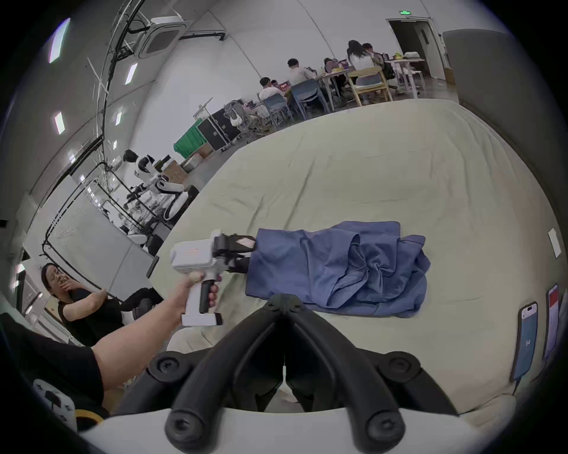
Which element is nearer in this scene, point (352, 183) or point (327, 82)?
point (352, 183)

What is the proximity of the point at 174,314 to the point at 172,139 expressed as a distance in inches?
387.73

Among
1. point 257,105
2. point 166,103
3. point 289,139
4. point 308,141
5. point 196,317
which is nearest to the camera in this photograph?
point 196,317

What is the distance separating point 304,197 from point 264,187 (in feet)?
0.806

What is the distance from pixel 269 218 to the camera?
55.6cm

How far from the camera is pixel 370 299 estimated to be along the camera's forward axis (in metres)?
0.244

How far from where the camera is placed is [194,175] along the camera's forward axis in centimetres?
541.9

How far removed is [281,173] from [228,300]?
55.7 centimetres

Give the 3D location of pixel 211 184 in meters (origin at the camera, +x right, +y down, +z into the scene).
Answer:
(-0.573, -0.336, 1.225)

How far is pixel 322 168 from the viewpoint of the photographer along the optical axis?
60.1 centimetres

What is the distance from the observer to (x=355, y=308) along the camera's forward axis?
257mm

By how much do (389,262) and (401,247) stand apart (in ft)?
0.121

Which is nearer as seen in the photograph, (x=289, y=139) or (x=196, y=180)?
(x=289, y=139)

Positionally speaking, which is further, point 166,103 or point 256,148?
point 166,103

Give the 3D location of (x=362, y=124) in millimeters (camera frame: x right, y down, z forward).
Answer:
(410, -535, 709)

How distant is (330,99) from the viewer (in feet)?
8.478

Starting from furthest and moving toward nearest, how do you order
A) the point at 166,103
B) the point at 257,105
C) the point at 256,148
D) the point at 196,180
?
the point at 166,103, the point at 196,180, the point at 257,105, the point at 256,148

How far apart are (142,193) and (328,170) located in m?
2.465

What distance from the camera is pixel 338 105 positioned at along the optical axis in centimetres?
290.8

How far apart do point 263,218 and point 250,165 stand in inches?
24.05

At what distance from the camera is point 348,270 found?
0.281 meters

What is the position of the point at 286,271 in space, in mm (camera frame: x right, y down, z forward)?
(6, 96, 358)

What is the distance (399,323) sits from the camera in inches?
8.17
